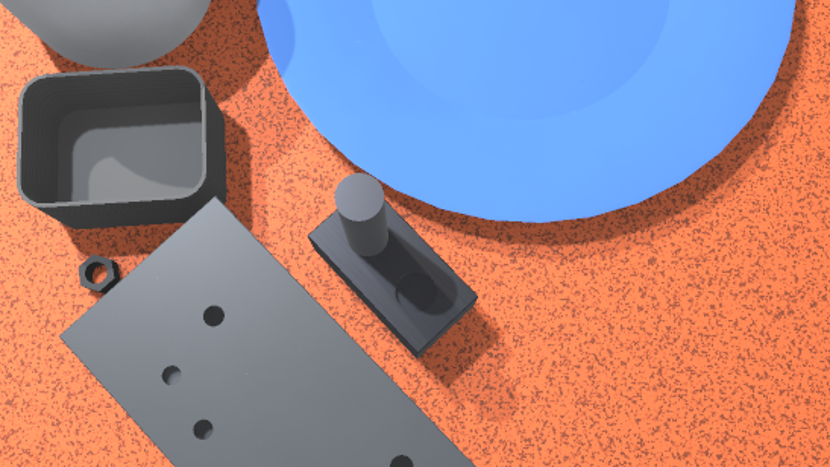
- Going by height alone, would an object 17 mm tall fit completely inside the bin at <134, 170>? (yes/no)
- yes
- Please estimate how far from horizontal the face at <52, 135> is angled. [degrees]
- 88 deg
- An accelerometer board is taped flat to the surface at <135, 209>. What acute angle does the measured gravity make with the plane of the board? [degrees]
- 0 deg
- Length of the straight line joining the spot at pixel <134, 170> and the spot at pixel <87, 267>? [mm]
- 53 mm
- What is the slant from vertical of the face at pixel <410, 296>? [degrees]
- 90 deg
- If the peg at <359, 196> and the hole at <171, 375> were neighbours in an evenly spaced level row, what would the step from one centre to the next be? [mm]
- 104 mm
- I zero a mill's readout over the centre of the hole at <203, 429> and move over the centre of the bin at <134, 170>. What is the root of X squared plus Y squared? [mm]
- 137 mm
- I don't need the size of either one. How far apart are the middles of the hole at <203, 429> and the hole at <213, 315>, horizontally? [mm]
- 48 mm
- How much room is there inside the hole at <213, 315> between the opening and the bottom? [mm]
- 12 mm
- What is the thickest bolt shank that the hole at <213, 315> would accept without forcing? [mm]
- 9 mm
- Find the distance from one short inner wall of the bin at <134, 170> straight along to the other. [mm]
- 81 mm
